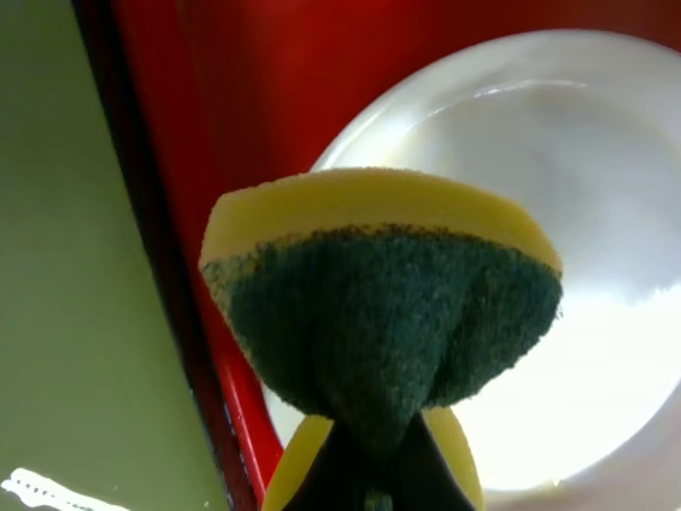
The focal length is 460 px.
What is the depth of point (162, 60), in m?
0.132
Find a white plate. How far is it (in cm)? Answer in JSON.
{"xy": [579, 121], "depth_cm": 15.4}
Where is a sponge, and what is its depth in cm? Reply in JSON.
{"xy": [380, 270], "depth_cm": 6.7}
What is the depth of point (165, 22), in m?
0.131
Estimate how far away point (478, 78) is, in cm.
14.5
